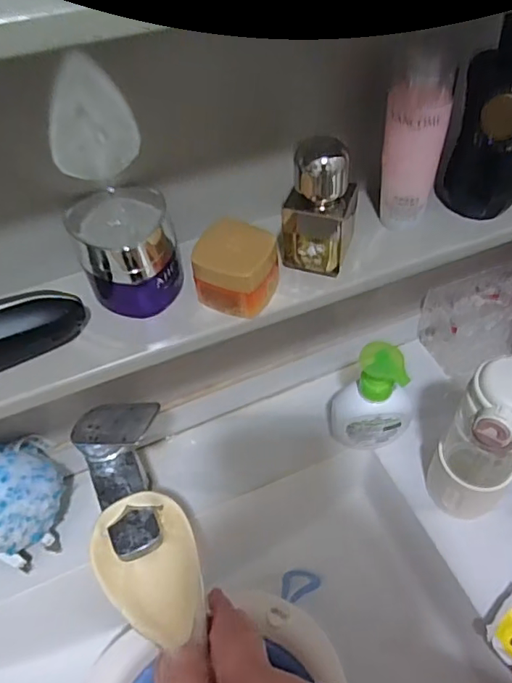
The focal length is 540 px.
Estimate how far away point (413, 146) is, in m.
0.382
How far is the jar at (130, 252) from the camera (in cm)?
38.6
